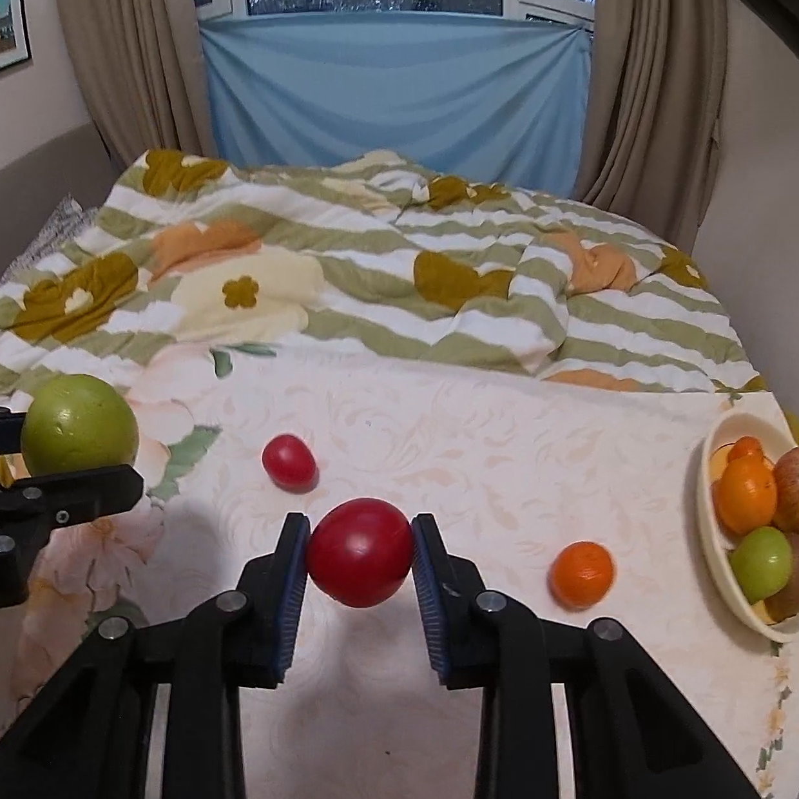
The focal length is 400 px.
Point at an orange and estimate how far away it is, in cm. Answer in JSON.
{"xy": [581, 574], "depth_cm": 17.3}
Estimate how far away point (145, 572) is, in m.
0.213
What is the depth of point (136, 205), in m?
0.778
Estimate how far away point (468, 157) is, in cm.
110.8
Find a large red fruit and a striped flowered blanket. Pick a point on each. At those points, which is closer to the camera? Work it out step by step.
Large red fruit: pixel (359, 551), depth ≈ 10.1 cm
Striped flowered blanket: pixel (356, 277), depth ≈ 64.1 cm
Comparison: 10.1 < 64.1
Answer: large red fruit
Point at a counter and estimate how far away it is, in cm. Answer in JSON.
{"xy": [485, 438], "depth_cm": 25.9}
